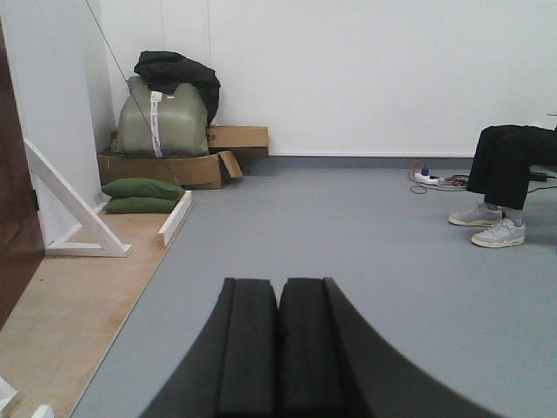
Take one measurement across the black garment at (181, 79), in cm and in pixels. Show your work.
Actual size ≈ 62.1 cm
Edges: (140, 54), (217, 101)
Apparent size = sqrt((217 - 140)^2 + (101 - 54)^2) = 90 px
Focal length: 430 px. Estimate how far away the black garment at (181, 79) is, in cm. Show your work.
Depth = focal length * actual size / apparent size = 430 * 62.1 / 90 = 296.7 cm
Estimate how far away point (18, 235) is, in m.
1.77
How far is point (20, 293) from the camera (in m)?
1.74
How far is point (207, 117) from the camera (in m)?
3.21
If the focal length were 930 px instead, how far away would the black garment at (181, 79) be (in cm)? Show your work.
Depth = focal length * actual size / apparent size = 930 * 62.1 / 90 = 641.7 cm
